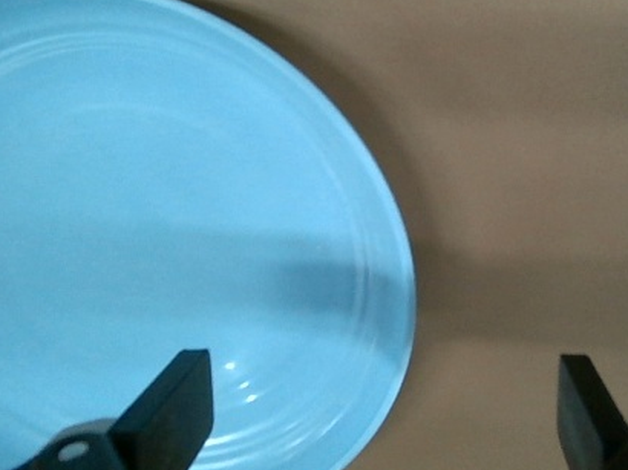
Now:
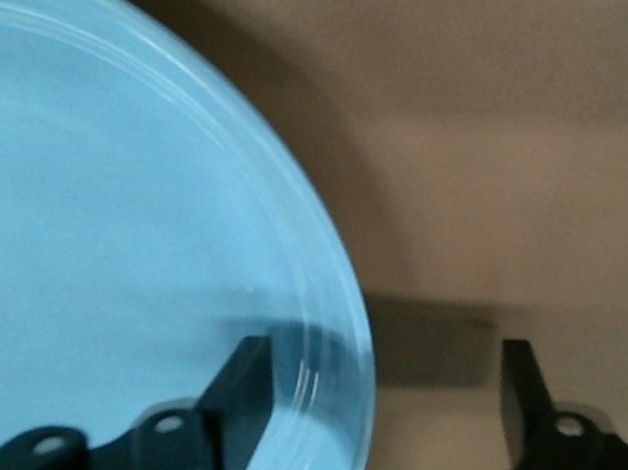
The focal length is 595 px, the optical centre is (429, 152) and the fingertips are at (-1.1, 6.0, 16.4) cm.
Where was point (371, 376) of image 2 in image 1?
[414, 306]
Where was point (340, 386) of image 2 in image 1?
[389, 317]
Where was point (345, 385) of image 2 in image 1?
[393, 315]
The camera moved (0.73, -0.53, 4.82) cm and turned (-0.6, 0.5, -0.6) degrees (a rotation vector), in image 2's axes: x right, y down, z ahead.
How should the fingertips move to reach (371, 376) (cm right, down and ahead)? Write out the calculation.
In image 1: (414, 306)
Lens distortion: small
Corrected for the turn = (414, 306) rotated by (0.6, -0.5, 0.6) degrees = (407, 299)
Disparity in y = 299 − 376 = -77 px
Pixels from centre = 299 − 152 = 147 px
Depth = (focal length × move down − pixels from centre × move ahead) / disparity = (595 × (-0.53) − 147 × 4.82) / (-77) = (-315.35 − 708.54) / (-77) = -1023.89 / (-77) = 13.3 cm
Right of the camera = (x − centre x) × depth / focal length = (371 − 429) × 13.3 / 595 = -1.3 cm
Down from the camera = (y − centre y) × depth / focal length = (376 − 152) × 13.3 / 595 = 5.0 cm
From the fingertips = (right, down, depth) − fingertips = (-1.3, 5.0, 13.3) − (-1.1, 6.0, 16.4) = (-0.2, -1.0, -3.1) cm
Between the fingers? maybe
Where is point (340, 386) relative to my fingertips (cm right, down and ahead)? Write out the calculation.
In image 1: (389, 317)
Lens distortion: small
Corrected for the turn = (389, 317) rotated by (0.6, -0.5, 0.6) degrees = (382, 310)
Disparity in y = 310 − 386 = -76 px
Pixels from centre = 310 − 152 = 158 px
Depth = (focal length × move down − pixels from centre × move ahead) / disparity = (595 × (-0.53) − 158 × 4.82) / (-76) = (-315.35 − 761.56) / (-76) = -1076.91 / (-76) = 14.2 cm
Right of the camera = (x − centre x) × depth / focal length = (340 − 429) × 14.2 / 595 = -2.1 cm
Down from the camera = (y − centre y) × depth / focal length = (386 − 152) × 14.2 / 595 = 5.6 cm
From the fingertips = (right, down, depth) − fingertips = (-2.1, 5.6, 14.2) − (-1.1, 6.0, 16.4) = (-1.0, -0.4, -2.2) cm
Between the fingers? yes
